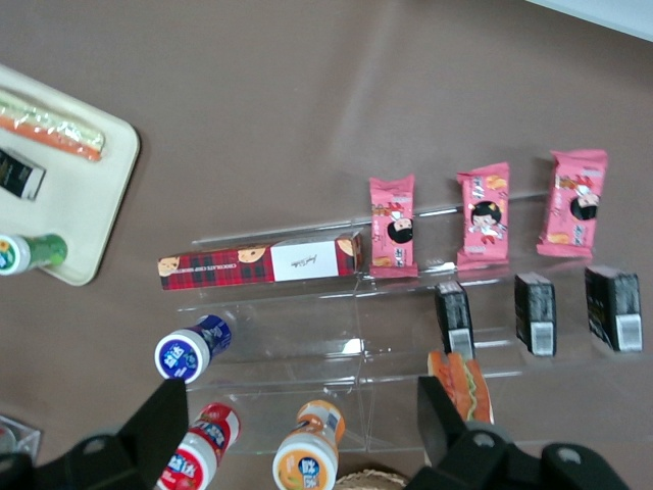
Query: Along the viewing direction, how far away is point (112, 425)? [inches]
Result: 24.6
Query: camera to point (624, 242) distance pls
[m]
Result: 0.488
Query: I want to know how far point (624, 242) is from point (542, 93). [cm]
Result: 21.4
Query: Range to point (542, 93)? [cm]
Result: 49.1
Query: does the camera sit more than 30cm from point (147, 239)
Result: Yes.
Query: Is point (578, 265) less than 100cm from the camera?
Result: Yes.
